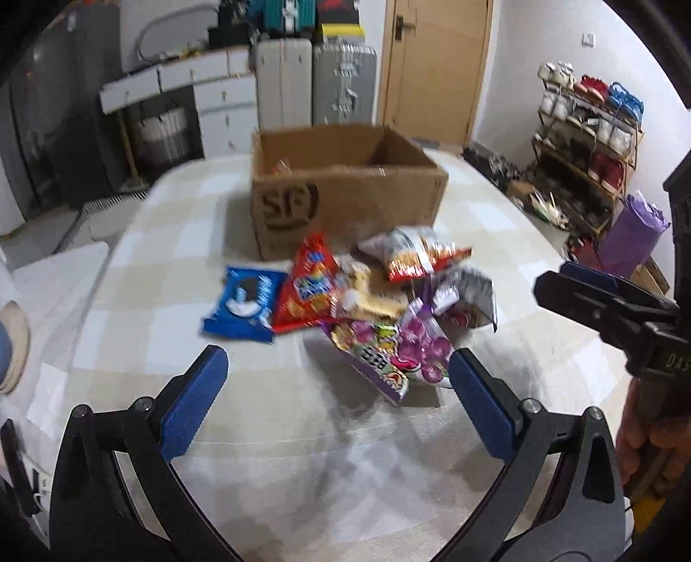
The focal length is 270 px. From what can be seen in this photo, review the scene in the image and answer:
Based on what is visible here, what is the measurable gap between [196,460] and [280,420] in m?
0.079

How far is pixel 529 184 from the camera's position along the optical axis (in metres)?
1.243

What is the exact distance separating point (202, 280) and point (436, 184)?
10.80 inches

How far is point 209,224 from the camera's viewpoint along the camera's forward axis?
1.116 ft

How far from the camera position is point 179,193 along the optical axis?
404 millimetres

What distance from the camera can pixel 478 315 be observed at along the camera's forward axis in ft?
0.640

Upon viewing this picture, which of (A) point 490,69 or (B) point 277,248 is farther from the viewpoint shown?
(A) point 490,69

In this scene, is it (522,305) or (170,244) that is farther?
(170,244)

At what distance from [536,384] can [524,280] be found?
0.147 metres

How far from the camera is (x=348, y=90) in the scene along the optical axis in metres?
1.207

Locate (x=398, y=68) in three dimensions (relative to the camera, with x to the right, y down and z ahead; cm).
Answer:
(45.6, -151.8, 154.1)

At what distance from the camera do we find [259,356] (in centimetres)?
21.4

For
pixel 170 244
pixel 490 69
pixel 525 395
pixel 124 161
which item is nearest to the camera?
pixel 525 395

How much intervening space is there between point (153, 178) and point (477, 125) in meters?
2.663

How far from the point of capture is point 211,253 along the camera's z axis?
30.0cm

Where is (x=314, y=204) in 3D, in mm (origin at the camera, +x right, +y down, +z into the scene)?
(-23, -64, 252)

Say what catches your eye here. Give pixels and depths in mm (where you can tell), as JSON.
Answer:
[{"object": "purple candy bag", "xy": [386, 357], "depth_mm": 173}, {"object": "checked tablecloth", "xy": [141, 302], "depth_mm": 240}, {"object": "blue cookie pack", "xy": [241, 304], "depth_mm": 218}, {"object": "shoe rack", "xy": [592, 143]}, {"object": "red chip bag", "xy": [308, 284], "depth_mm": 219}, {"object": "open cardboard box", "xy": [346, 191], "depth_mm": 248}]

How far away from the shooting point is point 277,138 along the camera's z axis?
328 millimetres
